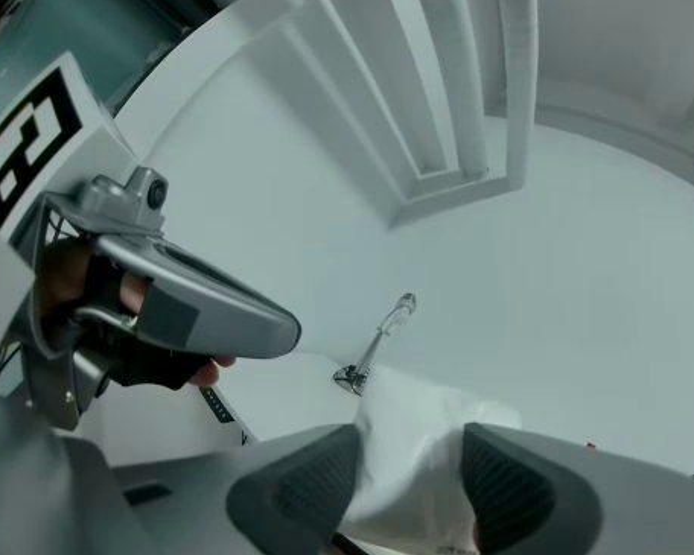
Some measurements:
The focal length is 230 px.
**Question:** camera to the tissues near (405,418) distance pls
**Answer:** 10 centimetres

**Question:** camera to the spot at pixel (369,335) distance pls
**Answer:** 101 centimetres

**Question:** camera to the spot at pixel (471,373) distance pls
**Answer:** 72 centimetres

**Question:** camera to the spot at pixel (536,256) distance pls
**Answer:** 72 centimetres

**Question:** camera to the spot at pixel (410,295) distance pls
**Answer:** 69 centimetres

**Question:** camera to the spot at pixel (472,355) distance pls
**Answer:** 74 centimetres

